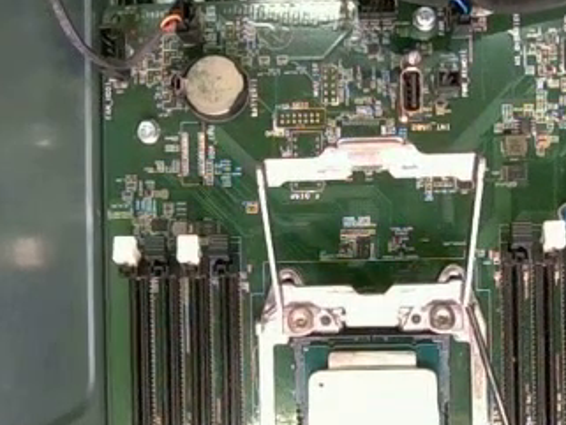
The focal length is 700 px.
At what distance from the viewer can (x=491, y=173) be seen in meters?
0.23

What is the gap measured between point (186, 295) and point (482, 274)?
9.9 centimetres

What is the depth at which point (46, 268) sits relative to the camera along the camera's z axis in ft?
0.68

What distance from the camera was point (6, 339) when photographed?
0.18 meters

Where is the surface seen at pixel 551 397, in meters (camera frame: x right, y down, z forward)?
(0.088, 0.061, 0.222)

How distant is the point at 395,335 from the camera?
22.6 cm

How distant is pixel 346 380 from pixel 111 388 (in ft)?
0.27

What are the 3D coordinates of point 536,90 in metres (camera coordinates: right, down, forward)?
(0.085, -0.041, 0.228)

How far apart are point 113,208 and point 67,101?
0.04 metres

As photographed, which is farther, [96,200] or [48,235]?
[96,200]

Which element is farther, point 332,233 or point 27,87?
point 332,233

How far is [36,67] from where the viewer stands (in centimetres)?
20.5

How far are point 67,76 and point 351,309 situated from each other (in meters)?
0.12

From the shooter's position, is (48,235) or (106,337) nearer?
(48,235)

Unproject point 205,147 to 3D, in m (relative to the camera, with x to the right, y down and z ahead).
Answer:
(-0.026, -0.022, 0.241)

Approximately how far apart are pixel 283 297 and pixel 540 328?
0.09 m

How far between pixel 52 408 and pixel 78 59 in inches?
4.34

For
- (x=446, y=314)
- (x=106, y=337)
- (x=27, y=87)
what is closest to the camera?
(x=27, y=87)

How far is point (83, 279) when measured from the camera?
233 millimetres

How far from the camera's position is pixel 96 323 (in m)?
0.24

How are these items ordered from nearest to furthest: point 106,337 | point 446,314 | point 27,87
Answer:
1. point 27,87
2. point 446,314
3. point 106,337

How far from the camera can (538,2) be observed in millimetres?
221

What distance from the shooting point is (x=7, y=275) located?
0.609ft
